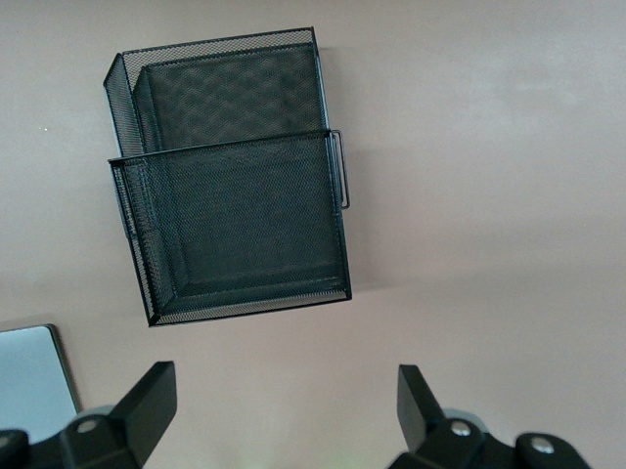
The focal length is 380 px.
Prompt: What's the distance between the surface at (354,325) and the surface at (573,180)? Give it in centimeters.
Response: Approximately 41.1 centimetres.

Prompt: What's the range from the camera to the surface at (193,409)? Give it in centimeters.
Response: Approximately 64.0 centimetres.

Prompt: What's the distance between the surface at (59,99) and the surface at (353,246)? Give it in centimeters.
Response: Approximately 48.4 centimetres.

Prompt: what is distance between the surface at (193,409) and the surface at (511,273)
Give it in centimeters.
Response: Approximately 57.5 centimetres.

